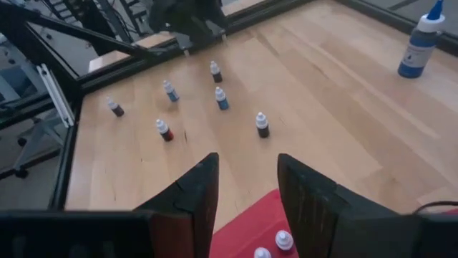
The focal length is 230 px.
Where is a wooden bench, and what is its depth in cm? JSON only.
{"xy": [336, 107], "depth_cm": 38.4}
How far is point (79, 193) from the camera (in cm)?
40.3
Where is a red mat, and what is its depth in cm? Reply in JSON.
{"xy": [246, 233], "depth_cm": 26.7}
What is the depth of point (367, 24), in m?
0.511
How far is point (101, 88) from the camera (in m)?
0.614
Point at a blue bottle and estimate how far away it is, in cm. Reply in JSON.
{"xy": [418, 44], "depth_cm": 34.4}
